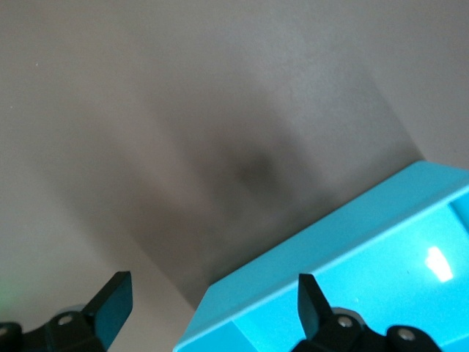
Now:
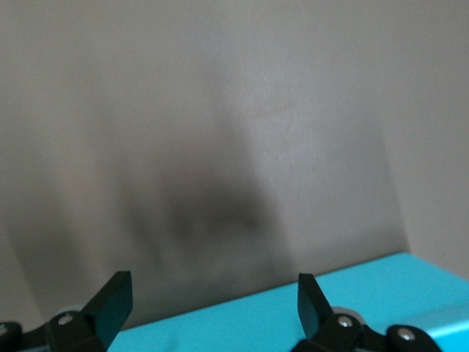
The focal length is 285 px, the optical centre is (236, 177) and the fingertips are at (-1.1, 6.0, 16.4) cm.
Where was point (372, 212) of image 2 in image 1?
[382, 137]
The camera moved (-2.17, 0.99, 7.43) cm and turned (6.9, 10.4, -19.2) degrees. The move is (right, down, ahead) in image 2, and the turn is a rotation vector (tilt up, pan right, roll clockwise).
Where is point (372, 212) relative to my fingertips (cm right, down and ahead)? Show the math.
Match in image 1: (382, 137)
Lens distortion: small
Without the rotation = (382, 137) rotated by (-6.9, -10.4, 19.2) degrees = (321, 211)
Parallax in x = 321 - 372 = -51 px
Pixels from centre = 321 - 236 = 85 px
Depth = (focal length * move right - pixels from centre * move ahead) / parallax = (285 * (-2.17) - 85 * 7.43) / (-51) = (-618.45 - 631.55) / (-51) = -1250 / (-51) = 24.5 cm
Right of the camera = (x - centre x) * depth / focal length = (372 - 236) * 24.5 / 285 = 11.7 cm
Down from the camera = (y - centre y) * depth / focal length = (212 - 177) * 24.5 / 285 = 3.0 cm
Offset = (right, down, depth) - fingertips = (11.7, 3.0, 24.5) - (-1.1, 6.0, 16.4) = (12.8, -3.0, 8.1) cm
Between the fingers? no
